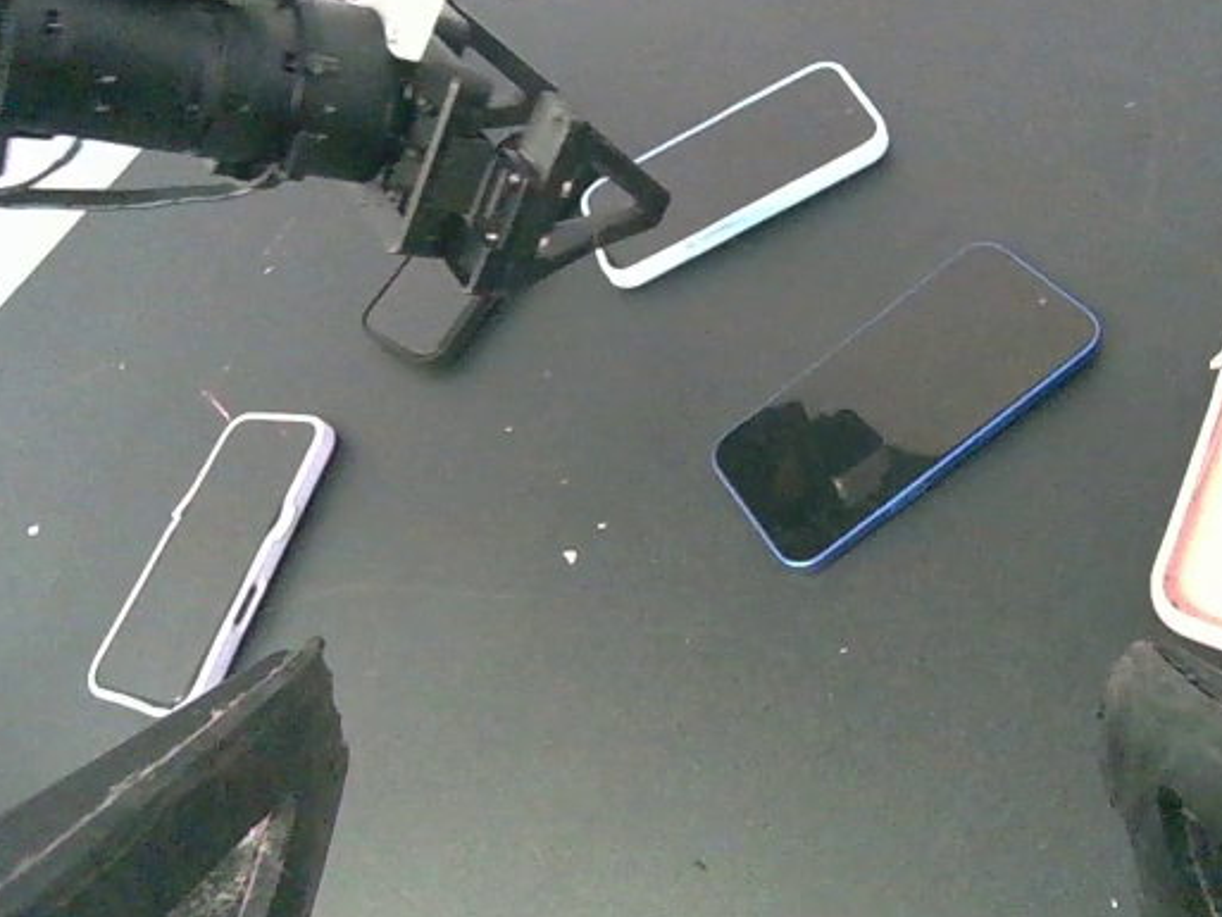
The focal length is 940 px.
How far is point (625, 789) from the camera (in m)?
0.324
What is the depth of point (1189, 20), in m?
0.415
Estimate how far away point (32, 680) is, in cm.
47.1
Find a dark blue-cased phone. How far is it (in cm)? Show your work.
Position in the image: (946, 367)
Edge pixels: (751, 519), (1053, 283)
Apparent size = √((1053 - 751)² + (519 - 283)²) = 383 px
Physical size ≈ 14.9 cm
Depth = focal length · physical size / apparent size = 940 · 14.9 / 383 = 36.6 cm
